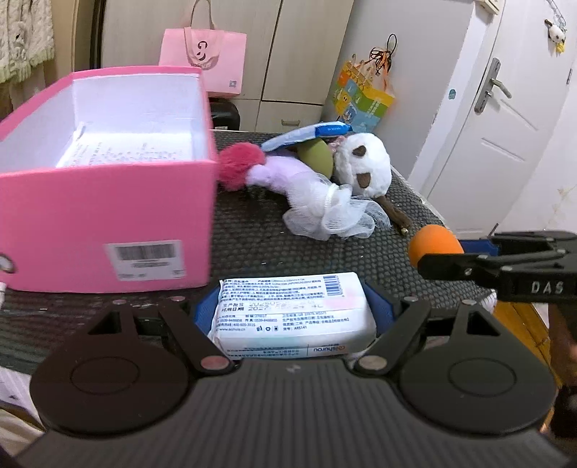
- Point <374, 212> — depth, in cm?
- 26.7 centimetres
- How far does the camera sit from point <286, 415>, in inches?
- 1.7 inches
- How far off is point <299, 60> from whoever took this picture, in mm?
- 1056 millimetres
